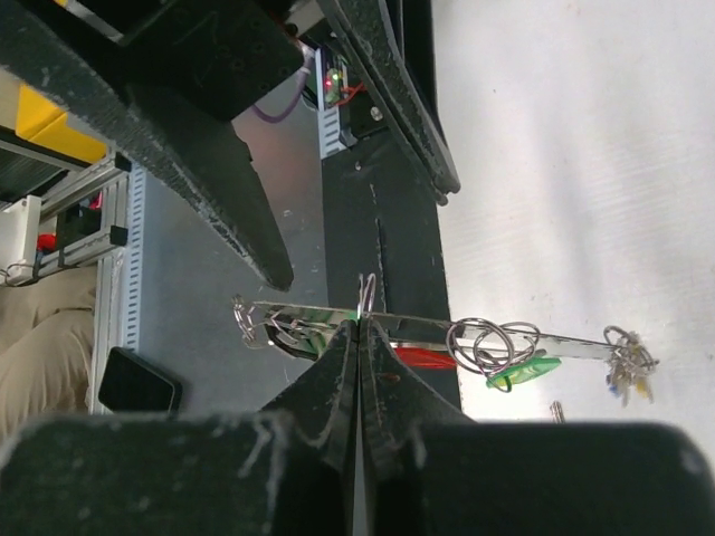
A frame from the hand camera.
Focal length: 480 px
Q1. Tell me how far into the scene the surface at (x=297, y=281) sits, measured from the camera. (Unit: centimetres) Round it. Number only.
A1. 51

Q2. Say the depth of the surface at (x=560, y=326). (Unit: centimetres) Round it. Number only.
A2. 35

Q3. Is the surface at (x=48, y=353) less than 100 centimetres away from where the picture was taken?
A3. yes

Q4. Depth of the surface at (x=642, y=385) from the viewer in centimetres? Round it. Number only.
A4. 32

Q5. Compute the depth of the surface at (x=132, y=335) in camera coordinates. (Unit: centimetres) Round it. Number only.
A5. 67

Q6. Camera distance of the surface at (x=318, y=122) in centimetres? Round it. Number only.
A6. 54

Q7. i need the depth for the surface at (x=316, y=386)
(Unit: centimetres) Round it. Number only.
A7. 9

